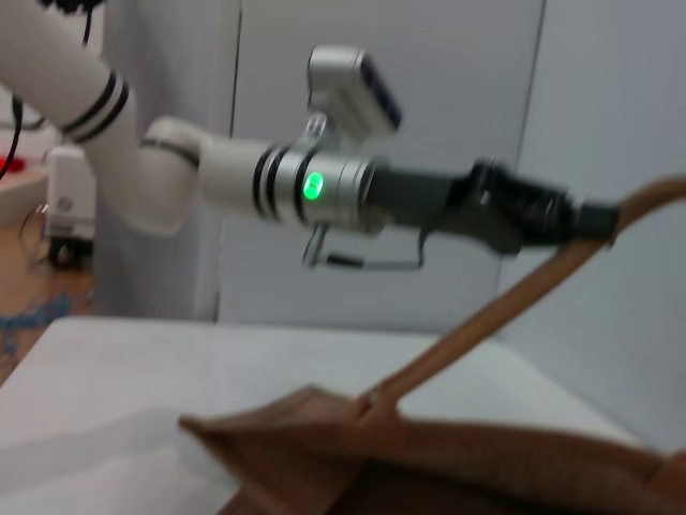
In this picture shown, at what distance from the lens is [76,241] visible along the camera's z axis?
3.266 meters

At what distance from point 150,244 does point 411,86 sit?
43.9 centimetres

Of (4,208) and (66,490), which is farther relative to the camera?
(4,208)

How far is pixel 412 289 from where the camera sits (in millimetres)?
913

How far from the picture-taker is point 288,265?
33.75 inches

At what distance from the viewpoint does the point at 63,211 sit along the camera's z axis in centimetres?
320.8

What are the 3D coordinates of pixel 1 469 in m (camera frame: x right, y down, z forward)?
(-0.238, 0.144, 0.447)

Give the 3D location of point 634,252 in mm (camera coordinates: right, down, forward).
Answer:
(296, -7, 684)

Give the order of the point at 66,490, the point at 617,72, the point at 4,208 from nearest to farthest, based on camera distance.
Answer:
the point at 66,490 < the point at 617,72 < the point at 4,208

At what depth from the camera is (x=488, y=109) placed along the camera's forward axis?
894 mm

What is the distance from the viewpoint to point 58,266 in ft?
10.881

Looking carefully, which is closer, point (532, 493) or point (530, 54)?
point (532, 493)

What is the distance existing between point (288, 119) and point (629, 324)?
46.5 centimetres

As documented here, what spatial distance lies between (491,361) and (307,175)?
1.593 ft

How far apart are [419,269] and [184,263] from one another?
1.050 ft

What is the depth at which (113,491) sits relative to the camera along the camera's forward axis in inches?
17.13

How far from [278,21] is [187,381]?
444mm

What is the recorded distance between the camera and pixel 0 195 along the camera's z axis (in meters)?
3.637

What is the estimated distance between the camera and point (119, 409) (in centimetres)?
56.2

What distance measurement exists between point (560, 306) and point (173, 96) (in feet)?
1.968

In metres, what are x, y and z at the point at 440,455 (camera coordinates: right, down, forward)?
(0.064, 0.140, 0.465)

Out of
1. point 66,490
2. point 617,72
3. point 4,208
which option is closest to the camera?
point 66,490

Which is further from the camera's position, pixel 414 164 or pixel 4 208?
pixel 4 208
